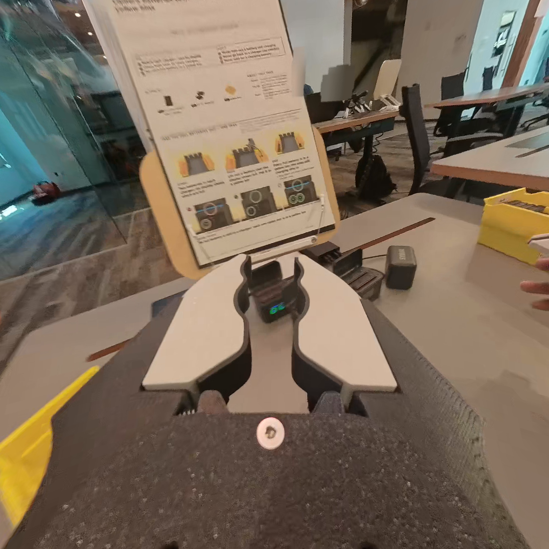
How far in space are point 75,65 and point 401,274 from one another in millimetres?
5752

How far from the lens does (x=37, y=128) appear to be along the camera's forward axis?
438.8cm

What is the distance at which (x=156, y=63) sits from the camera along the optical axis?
1.233ft

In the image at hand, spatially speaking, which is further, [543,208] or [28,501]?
[543,208]

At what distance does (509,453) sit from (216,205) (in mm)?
504

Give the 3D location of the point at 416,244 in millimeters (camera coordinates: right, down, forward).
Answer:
(354, -74, 573)

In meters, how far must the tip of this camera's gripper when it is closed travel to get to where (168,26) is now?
0.489

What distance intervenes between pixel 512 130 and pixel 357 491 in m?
4.397

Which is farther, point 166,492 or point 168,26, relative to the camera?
point 168,26

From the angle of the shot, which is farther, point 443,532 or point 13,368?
point 13,368

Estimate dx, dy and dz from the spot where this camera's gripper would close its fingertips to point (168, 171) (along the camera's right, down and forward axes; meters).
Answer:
(-0.181, -0.167, 0.251)

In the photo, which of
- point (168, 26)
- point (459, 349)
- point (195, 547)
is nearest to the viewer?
point (195, 547)

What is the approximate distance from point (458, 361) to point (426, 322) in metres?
0.076

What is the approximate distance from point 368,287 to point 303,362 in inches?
14.54

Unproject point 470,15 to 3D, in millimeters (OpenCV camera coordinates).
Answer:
(4040, -5331, 4747)

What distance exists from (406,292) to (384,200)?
2.413m

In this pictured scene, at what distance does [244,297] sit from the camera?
0.104m

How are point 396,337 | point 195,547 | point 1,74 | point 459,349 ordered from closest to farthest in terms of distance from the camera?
point 195,547
point 396,337
point 459,349
point 1,74

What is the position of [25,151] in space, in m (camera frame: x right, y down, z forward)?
(-5.184, -2.558, 4.786)

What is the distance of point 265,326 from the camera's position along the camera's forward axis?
436 millimetres

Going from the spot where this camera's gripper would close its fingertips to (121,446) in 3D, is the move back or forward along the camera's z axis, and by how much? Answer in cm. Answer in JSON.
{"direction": "back", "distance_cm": 9.4}

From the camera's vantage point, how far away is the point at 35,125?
171.17 inches

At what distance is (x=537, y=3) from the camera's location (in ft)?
10.401

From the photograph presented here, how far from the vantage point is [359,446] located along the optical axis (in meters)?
0.047

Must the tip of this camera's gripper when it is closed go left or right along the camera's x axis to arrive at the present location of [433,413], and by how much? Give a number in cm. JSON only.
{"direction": "right", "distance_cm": 4.1}

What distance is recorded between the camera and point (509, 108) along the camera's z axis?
2.659 m

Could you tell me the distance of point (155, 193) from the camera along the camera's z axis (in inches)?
15.57
